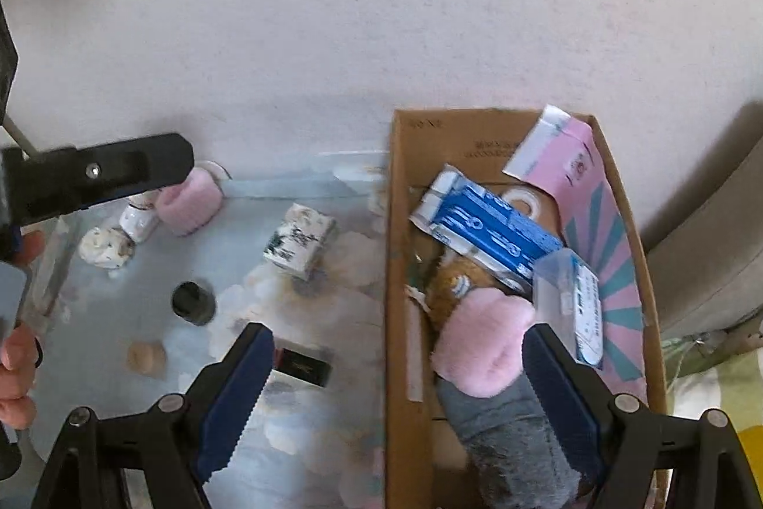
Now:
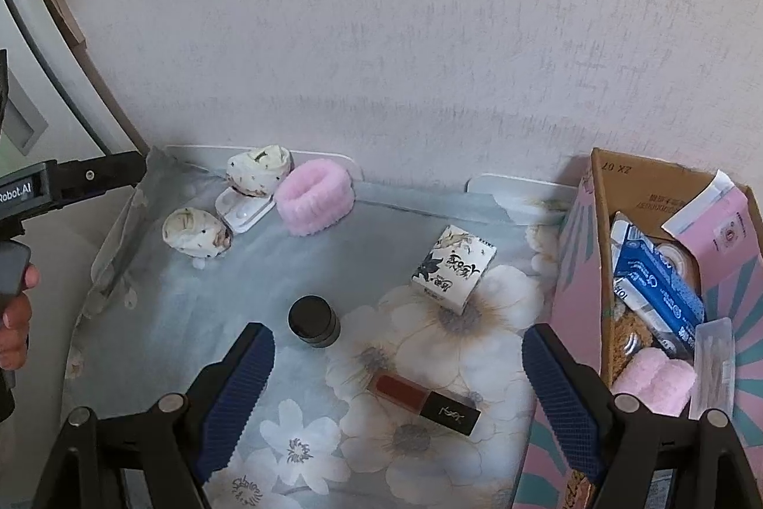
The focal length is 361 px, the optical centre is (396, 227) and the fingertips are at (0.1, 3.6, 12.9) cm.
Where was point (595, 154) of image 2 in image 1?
[396, 116]
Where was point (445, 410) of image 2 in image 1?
[296, 364]
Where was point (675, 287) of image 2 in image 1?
[515, 227]
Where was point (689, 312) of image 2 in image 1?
[535, 249]
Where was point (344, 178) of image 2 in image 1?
[208, 180]
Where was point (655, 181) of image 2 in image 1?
[475, 129]
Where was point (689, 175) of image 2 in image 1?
[509, 116]
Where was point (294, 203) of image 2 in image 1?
[170, 208]
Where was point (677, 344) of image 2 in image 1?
[522, 282]
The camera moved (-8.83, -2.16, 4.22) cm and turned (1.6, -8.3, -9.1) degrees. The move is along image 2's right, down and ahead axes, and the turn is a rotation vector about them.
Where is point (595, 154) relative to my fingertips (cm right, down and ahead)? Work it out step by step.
Same point in image 1: (396, 116)
Lens distortion: too large to triangulate
Depth by eye ≈ 22.0 cm
Right of the camera ≈ 13.9 cm
Down from the camera ≈ -5.0 cm
Offset = (right, down, depth) - fingertips = (13.9, -5.0, 22.0) - (0.1, 3.6, 12.9) = (13.8, -8.6, 9.1) cm
If I closed now, would that point be between the fingertips? no
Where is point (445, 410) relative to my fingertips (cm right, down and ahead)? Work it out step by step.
Same point in image 1: (296, 364)
Lens distortion: too large to triangulate
Depth by eye ≈ 22.2 cm
Right of the camera ≈ 3.4 cm
Down from the camera ≈ 12.5 cm
Offset = (right, down, depth) - fingertips = (3.4, 12.5, 22.2) - (0.1, 3.6, 12.9) = (3.3, 8.9, 9.3) cm
If I closed now, would that point be between the fingertips? no
